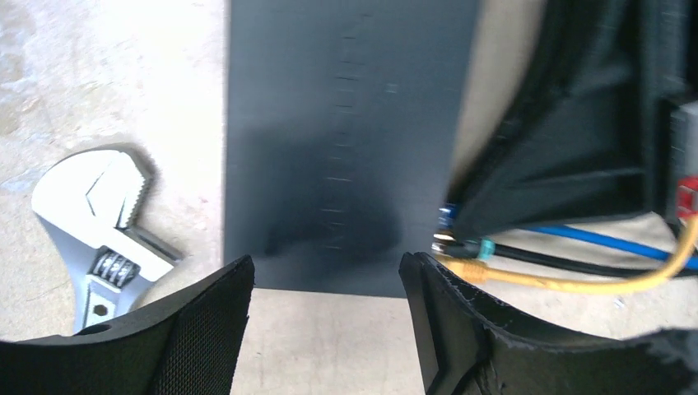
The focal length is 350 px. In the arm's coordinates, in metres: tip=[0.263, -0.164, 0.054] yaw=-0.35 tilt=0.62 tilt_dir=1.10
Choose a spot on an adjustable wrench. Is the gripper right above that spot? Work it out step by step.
Adjustable wrench: at (90, 189)
Where the gripper would land: (333, 244)
Gap right in the picture ≈ -0.110 m
Gap up in the picture ≈ 0.026 m
Picture right, in the arm's axes = (cos(yaw), sin(yaw)) = (cos(-0.35), sin(-0.35)) = (0.939, -0.343)
Picture up, in the arm's axes = (-sin(yaw), cos(yaw)) = (0.343, 0.939)
Move = gap right × picture right + gap up × picture up = -0.110 × (0.939, -0.343) + 0.026 × (0.343, 0.939) = (-0.094, 0.062) m
New position = tip + move = (0.263, -0.164) + (-0.094, 0.062) = (0.169, -0.102) m
Distance to move = √((-0.094)² + 0.062²) = 0.113 m
Lined up (within 0.02 m)? 0.113 ≥ 0.02, so no
